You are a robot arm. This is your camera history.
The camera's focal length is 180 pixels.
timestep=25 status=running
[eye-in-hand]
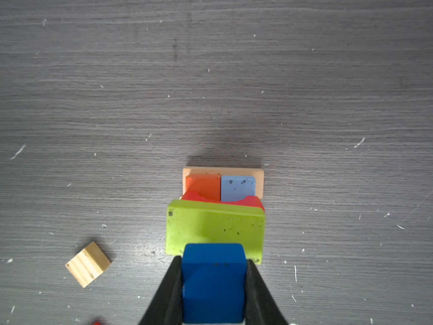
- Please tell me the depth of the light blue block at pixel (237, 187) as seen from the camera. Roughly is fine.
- 15 cm
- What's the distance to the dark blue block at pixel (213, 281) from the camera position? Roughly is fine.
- 8 cm
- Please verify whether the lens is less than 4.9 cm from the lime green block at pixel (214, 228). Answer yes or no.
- No
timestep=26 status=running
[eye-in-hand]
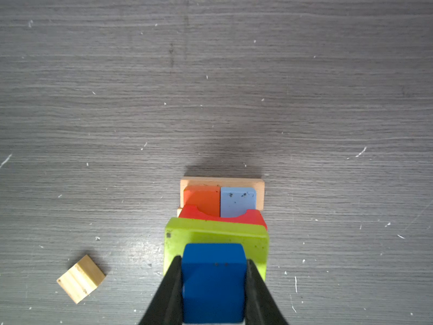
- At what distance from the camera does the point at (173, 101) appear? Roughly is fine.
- 17 cm
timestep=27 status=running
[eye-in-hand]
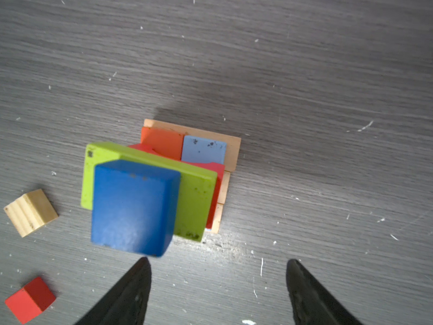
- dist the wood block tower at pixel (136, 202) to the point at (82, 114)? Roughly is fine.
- 13 cm
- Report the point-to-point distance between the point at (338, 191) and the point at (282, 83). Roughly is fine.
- 9 cm
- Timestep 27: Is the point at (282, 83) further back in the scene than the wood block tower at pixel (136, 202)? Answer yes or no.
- Yes
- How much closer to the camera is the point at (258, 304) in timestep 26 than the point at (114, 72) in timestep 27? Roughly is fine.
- 9 cm
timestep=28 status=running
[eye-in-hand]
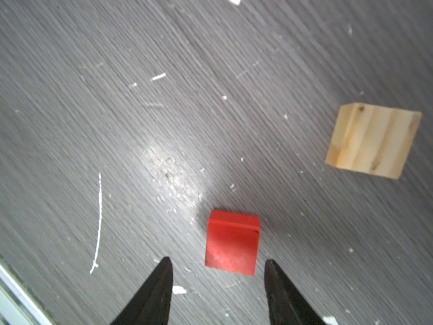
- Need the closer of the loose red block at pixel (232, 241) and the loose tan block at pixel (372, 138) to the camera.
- The loose tan block
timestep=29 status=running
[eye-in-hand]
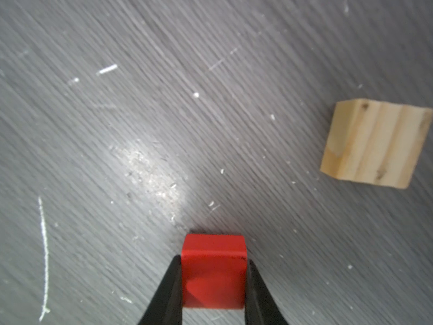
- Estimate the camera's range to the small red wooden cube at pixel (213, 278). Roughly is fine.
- 8 cm
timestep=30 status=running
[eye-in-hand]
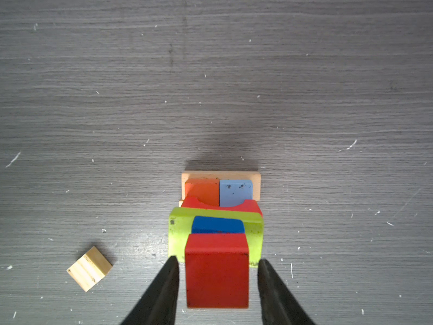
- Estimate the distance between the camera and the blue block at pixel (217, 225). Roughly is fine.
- 11 cm
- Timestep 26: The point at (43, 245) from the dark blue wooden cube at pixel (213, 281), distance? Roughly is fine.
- 22 cm
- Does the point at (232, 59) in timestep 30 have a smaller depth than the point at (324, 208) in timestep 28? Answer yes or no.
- No
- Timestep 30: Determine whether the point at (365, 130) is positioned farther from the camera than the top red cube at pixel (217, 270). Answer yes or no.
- Yes
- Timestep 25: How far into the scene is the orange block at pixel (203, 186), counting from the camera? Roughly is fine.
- 15 cm
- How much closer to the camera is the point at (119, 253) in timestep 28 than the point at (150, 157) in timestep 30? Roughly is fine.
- 5 cm
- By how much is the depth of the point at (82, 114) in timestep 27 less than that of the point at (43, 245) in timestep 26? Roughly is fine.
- 4 cm
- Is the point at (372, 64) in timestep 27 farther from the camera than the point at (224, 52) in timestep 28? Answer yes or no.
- Yes
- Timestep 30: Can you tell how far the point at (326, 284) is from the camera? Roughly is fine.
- 19 cm
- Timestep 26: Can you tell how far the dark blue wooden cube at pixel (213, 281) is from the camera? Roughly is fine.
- 8 cm
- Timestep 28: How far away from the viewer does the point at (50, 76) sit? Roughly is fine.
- 12 cm
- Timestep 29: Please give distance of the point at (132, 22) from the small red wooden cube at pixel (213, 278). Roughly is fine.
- 11 cm
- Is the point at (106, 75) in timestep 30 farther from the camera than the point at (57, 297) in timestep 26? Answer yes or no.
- No
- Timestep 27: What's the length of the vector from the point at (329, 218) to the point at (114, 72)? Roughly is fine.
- 21 cm
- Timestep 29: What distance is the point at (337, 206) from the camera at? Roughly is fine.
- 9 cm
